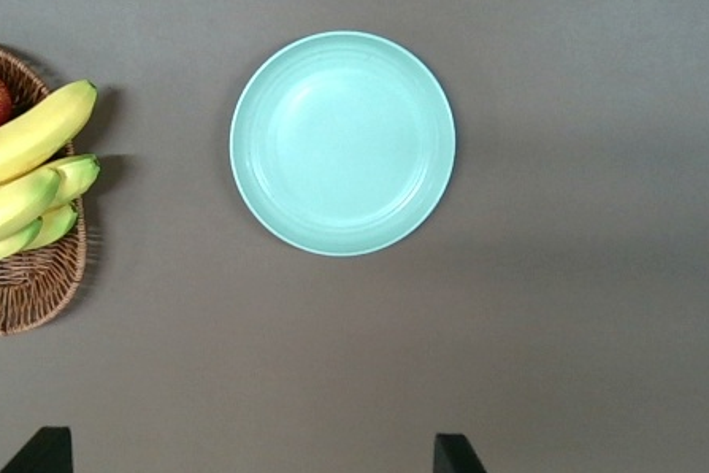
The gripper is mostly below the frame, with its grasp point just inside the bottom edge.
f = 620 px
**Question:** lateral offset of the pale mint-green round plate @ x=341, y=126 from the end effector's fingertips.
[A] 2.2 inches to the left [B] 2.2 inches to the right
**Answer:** B

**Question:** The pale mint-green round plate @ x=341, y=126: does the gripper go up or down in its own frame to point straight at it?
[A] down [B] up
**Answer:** B

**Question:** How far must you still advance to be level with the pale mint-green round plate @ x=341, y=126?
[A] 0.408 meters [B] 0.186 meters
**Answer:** A

